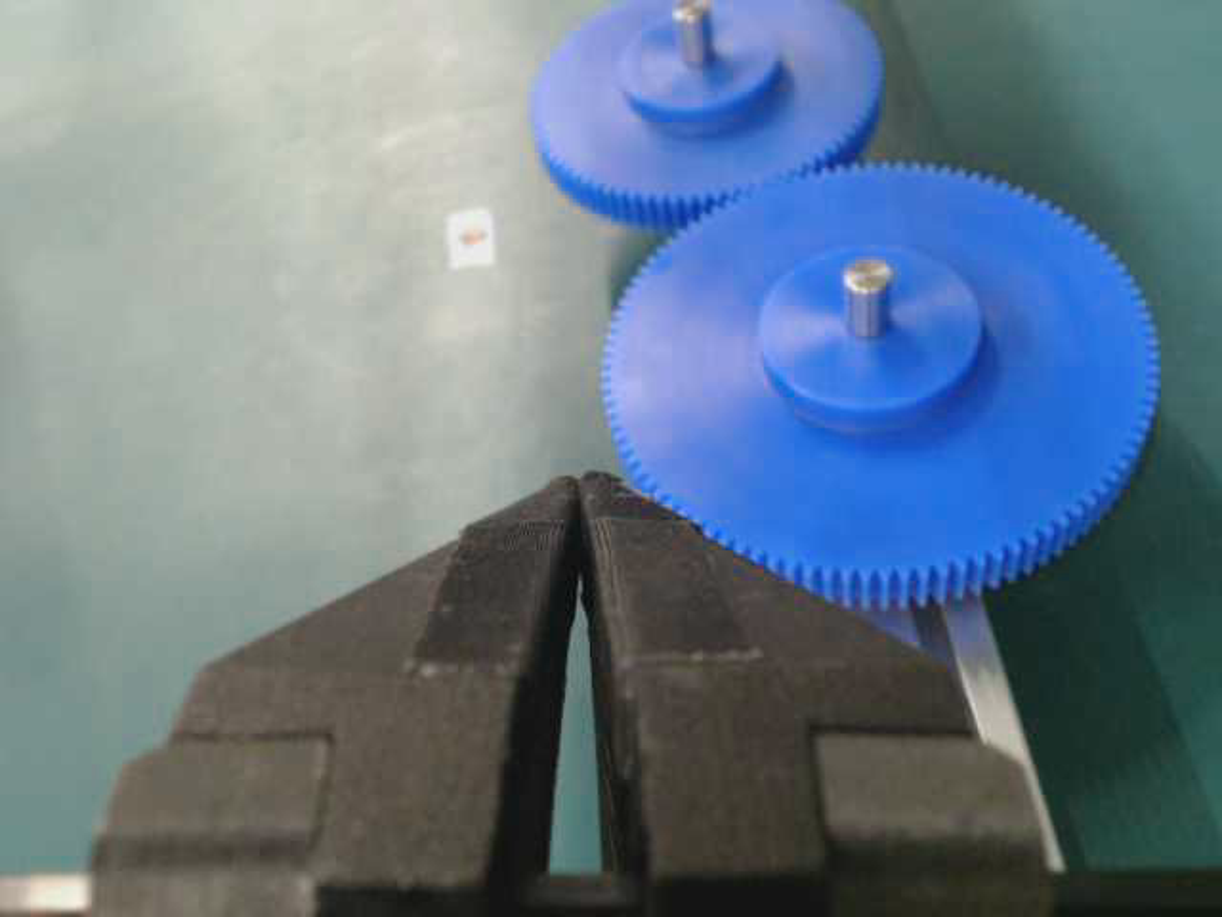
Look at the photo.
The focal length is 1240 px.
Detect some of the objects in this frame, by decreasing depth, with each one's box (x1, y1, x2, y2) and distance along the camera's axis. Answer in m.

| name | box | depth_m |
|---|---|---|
| blue plastic gear | [531, 0, 884, 229] | 0.408 |
| blue plastic gear | [603, 164, 1159, 608] | 0.324 |
| metal peg | [842, 258, 894, 338] | 0.317 |

